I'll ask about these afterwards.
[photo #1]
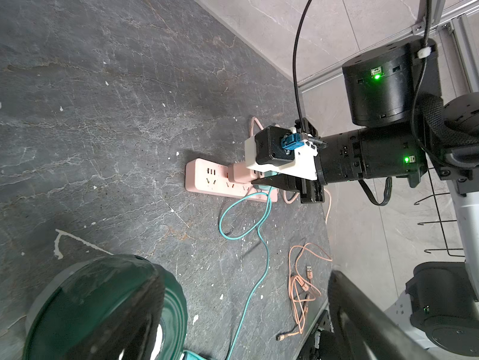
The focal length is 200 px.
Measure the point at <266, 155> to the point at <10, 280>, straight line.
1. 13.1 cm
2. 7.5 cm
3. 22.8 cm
3

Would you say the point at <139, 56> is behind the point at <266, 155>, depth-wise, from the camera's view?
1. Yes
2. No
1

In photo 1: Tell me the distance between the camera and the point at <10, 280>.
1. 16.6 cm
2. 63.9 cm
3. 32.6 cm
1

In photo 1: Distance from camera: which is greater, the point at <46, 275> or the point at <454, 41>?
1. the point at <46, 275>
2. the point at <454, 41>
2

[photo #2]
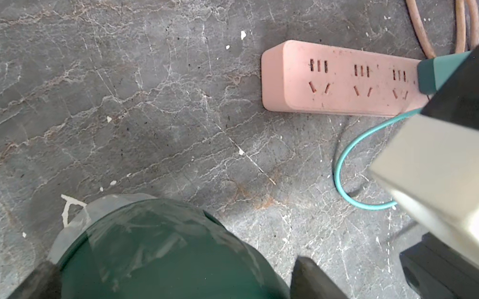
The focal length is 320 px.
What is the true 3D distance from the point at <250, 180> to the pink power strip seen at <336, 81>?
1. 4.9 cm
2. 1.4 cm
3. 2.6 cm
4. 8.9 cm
4

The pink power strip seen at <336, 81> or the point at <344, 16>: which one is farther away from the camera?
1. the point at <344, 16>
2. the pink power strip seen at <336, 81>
1

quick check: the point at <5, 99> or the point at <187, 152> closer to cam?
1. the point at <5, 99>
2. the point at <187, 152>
1

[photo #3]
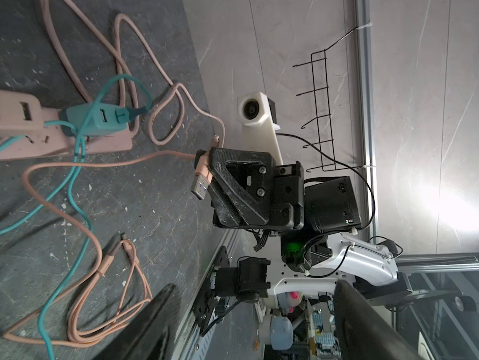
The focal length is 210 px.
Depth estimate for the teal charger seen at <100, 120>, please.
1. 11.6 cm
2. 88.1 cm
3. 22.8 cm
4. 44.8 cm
3

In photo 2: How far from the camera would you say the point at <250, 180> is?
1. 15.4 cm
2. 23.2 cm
2

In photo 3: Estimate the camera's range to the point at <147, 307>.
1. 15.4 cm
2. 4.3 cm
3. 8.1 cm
3

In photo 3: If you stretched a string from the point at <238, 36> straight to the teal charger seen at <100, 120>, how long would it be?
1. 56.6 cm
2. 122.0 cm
1

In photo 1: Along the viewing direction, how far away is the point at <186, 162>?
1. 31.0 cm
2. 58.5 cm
1

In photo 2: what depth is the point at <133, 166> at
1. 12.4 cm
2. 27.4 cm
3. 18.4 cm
3

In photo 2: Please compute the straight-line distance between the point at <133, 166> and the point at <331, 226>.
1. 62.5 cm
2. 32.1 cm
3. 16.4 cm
3

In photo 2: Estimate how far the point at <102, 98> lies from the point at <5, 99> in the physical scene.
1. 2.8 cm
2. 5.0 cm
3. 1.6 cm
2

